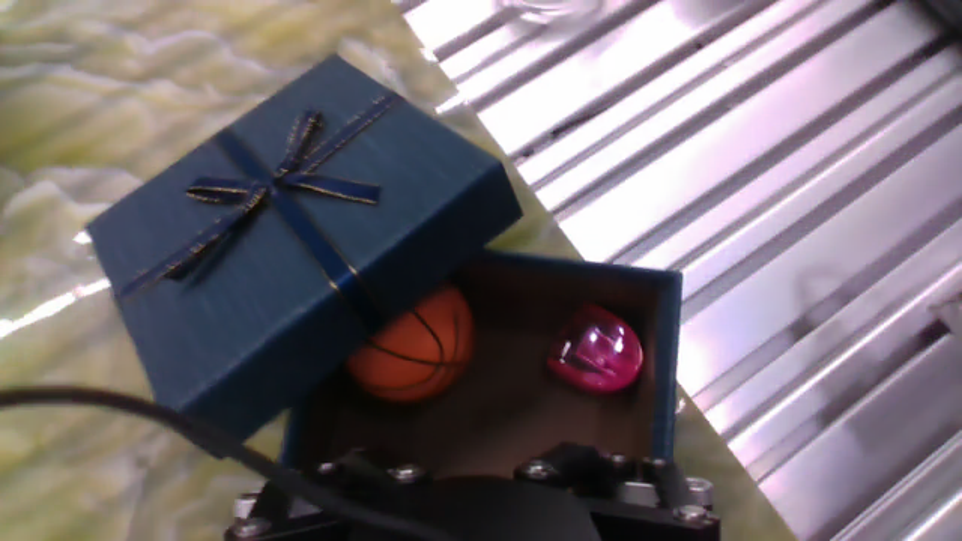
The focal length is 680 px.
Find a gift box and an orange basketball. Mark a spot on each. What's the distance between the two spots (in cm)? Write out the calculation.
Gift box: pixel (298, 230), depth ≈ 26.9 cm
Orange basketball: pixel (409, 362), depth ≈ 28.0 cm
Difference across the image ≈ 6.9 cm
Depth difference = 28.0 - 26.9 = 1.1 cm
Straight-line distance = sqrt(difference across the image^2 + depth difference^2) = sqrt(6.9^2 + 1.1^2) = 7.0 cm
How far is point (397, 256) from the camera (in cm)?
25.0
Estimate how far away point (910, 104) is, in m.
0.380
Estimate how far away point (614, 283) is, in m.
0.294
